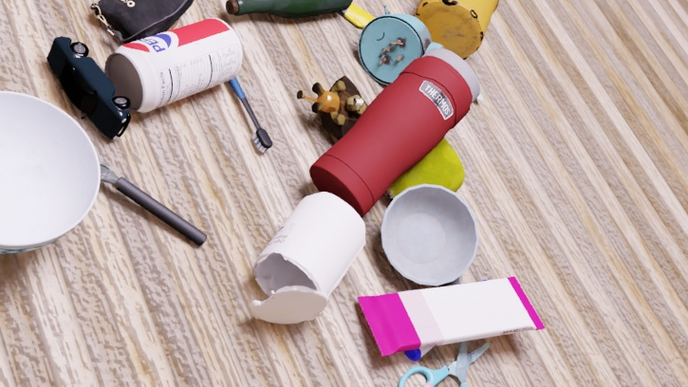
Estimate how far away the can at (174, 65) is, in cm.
89.4
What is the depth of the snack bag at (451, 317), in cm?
89.0
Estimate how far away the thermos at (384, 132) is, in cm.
94.8
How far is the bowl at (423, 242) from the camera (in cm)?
93.0
